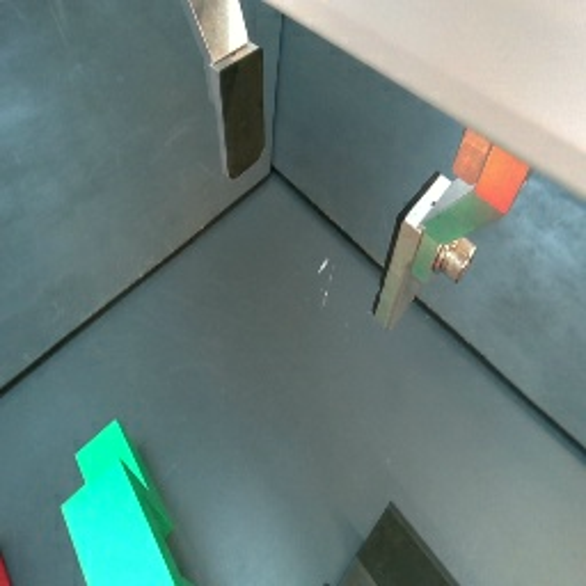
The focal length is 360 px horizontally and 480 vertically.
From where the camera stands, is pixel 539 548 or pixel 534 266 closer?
pixel 539 548

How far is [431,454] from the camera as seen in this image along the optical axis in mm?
287

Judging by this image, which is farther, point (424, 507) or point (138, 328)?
point (138, 328)

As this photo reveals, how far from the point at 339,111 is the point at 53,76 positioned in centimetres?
26.8

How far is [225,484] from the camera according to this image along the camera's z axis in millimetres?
276

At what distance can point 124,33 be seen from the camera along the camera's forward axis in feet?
1.116

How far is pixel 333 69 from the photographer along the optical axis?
375mm

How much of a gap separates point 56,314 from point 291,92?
301mm

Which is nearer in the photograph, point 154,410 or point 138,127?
point 154,410

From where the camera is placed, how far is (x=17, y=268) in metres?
0.305

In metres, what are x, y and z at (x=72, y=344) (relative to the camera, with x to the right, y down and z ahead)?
(-0.200, 0.034, 0.332)

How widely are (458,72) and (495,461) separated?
0.957 ft

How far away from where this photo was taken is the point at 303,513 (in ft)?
0.875

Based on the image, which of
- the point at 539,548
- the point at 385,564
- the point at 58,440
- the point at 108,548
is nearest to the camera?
the point at 108,548

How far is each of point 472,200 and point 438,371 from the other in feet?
0.823

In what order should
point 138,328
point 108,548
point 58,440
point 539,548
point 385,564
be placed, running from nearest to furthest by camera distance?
1. point 108,548
2. point 385,564
3. point 539,548
4. point 58,440
5. point 138,328

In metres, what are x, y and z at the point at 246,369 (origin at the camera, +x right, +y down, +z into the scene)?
(-0.036, 0.050, 0.321)

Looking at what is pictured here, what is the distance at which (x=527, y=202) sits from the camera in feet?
0.937

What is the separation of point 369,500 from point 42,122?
1.187 ft

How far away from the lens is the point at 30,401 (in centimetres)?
30.6

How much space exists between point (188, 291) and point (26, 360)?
14.7cm

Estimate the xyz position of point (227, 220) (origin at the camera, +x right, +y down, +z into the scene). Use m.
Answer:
(-0.066, -0.063, 0.407)

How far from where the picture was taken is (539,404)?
0.298 metres
